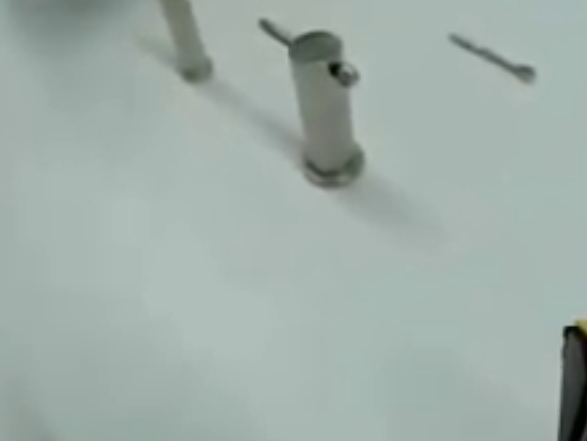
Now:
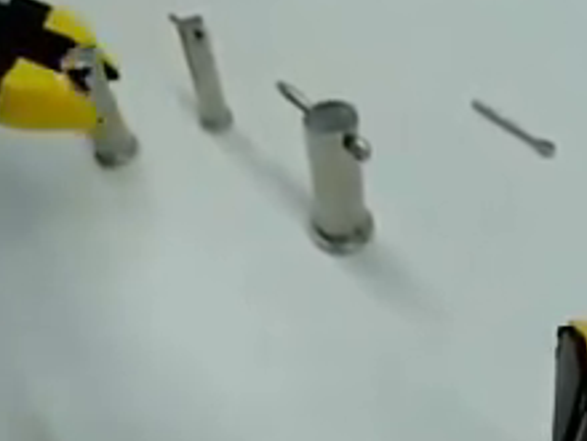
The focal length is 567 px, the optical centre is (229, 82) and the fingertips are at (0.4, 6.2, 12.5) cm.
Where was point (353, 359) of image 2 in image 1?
[354, 291]
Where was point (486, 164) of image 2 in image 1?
[469, 92]
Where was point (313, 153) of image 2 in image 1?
[300, 86]
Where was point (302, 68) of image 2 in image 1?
[282, 7]
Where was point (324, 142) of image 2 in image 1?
[310, 72]
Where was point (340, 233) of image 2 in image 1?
[331, 168]
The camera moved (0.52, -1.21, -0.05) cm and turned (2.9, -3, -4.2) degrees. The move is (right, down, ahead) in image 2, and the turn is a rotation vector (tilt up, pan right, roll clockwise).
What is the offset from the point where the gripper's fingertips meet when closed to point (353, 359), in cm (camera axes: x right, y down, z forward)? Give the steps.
In image 1: (354, 291)
Lens distortion: too large to triangulate
Estimated depth ~ 18.2 cm
Right of the camera ~ 4.4 cm
Down from the camera ~ 9.9 cm
Offset = (right, down, depth) - fingertips = (4.4, 9.9, 18.2) - (0.4, 6.2, 12.5) = (4.0, 3.7, 5.7) cm
Would the fingertips close on that exact spot? no
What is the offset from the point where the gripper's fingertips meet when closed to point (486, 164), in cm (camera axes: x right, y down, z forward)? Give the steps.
In image 1: (469, 92)
Lens distortion: too large to triangulate
Estimated depth ~ 24.1 cm
Right of the camera ~ 11.9 cm
Down from the camera ~ 3.8 cm
Offset = (right, down, depth) - fingertips = (11.9, 3.8, 24.1) - (0.4, 6.2, 12.5) = (11.5, -2.4, 11.6) cm
Would the fingertips close on that exact spot? no
